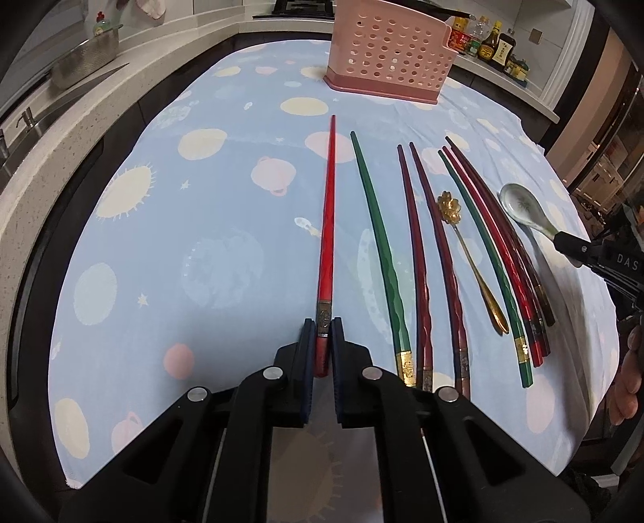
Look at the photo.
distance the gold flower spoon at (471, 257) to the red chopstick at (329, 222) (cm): 11.1
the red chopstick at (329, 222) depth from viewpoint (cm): 16.2
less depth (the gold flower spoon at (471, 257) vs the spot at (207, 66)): gold flower spoon at (471, 257)
